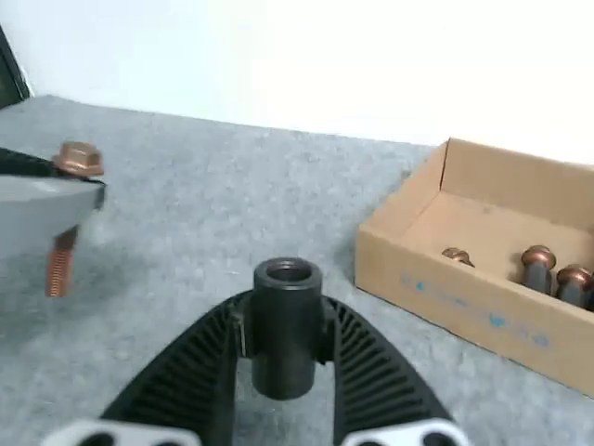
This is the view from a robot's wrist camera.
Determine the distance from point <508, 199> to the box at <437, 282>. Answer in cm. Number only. 15.1
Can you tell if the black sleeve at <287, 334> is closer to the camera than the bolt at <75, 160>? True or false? True.
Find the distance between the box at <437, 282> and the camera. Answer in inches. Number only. 9.5
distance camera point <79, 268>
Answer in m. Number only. 0.328
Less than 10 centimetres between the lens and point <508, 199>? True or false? False.
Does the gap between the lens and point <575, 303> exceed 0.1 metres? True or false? True.
